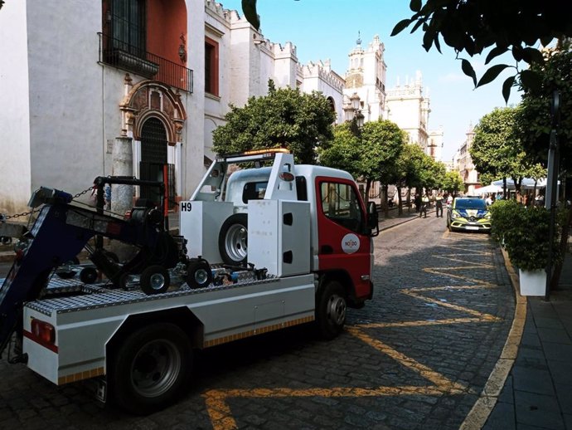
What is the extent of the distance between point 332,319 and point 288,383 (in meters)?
1.57

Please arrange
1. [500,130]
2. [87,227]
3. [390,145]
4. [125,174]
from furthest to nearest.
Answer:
[390,145] > [500,130] > [125,174] > [87,227]

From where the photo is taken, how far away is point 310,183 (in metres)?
5.75

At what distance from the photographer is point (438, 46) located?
300 cm

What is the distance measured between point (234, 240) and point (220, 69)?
20003mm

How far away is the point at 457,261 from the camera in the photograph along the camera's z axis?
13.3 meters

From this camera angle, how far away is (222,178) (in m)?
6.75

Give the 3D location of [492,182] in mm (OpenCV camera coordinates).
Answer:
(11696, -1859, 26188)

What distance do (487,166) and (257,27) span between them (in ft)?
70.4

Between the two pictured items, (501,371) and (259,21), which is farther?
(501,371)

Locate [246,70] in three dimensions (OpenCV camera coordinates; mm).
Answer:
(-2164, -7948, 25344)

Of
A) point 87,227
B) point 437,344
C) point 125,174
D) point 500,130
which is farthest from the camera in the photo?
point 500,130

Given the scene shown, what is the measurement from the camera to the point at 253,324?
475 cm

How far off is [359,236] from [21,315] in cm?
419

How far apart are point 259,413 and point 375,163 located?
76.1 feet

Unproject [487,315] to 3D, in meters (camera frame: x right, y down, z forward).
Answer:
(3.24, 1.61, 7.43)

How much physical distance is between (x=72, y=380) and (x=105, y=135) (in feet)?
45.7

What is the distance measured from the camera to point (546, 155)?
27.8 feet

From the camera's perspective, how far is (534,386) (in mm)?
4418

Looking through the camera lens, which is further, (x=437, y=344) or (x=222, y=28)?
(x=222, y=28)

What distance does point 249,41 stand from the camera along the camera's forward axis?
25188mm

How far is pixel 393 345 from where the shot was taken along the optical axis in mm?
5848
